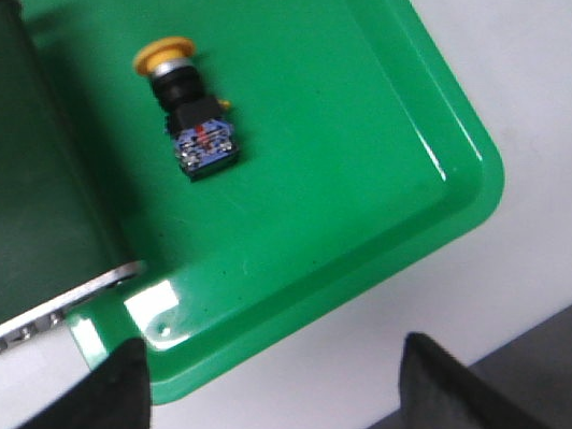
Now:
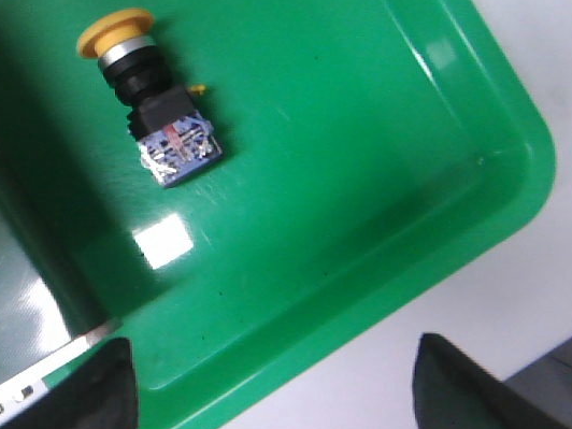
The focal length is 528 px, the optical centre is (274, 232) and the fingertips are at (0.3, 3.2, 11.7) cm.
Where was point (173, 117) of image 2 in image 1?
[203, 119]
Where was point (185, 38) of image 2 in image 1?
[219, 68]
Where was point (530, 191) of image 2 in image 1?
[484, 198]
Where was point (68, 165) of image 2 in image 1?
[112, 155]
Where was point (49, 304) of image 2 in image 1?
[90, 242]
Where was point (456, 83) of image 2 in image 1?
[429, 120]
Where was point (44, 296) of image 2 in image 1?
[86, 235]
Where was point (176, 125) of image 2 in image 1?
[205, 125]
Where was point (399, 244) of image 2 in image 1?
[377, 239]
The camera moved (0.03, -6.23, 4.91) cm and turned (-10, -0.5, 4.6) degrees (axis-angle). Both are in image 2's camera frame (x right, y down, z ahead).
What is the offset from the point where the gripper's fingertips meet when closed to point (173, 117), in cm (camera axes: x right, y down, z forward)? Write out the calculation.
Match in image 1: (203, 119)
Lens distortion: small
With the camera's turn undone = (203, 119) rotated by (10, 0.5, -4.6) degrees = (191, 25)
Shift in y = 25 - 117 = -92 px
Pixels from centre = 25 - 232 = -207 px
Depth = (focal length · move down - pixels from centre · move ahead) / shift = (528 · (-6.23) - (-207) · 4.91) / (-92) = (-3289.44 - (-1016.37)) / (-92) = -2273.07 / (-92) = 24.7 cm
Right of the camera = (x - centre x) · depth / focal length = (173 - 274) · 24.7 / 528 = -4.7 cm
Down from the camera = (y - centre y) · depth / focal length = (117 - 232) · 24.7 / 528 = -5.4 cm
From the fingertips = (right, down, depth) - fingertips = (-4.7, -5.4, 24.7) - (0.3, 3.2, 11.7) = (-5.0, -8.6, 13.0) cm
Between the fingers? no
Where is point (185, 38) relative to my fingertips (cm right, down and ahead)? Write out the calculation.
Match in image 1: (219, 68)
Lens distortion: small
With the camera's turn undone = (219, 68) rotated by (10, 0.5, -4.6) degrees = (202, -34)
Shift in y = -34 - 38 = -72 px
Pixels from centre = -34 - 232 = -266 px
Depth = (focal length · move down - pixels from centre · move ahead) / shift = (528 · (-6.23) - (-266) · 4.91) / (-72) = (-3289.44 - (-1306.06)) / (-72) = -1983.38 / (-72) = 27.5 cm
Right of the camera = (x - centre x) · depth / focal length = (185 - 274) · 27.5 / 528 = -4.6 cm
Down from the camera = (y - centre y) · depth / focal length = (38 - 232) · 27.5 / 528 = -10.1 cm
From the fingertips = (right, down, depth) - fingertips = (-4.6, -10.1, 27.5) - (0.3, 3.2, 11.7) = (-4.9, -13.3, 15.8) cm
Between the fingers? no
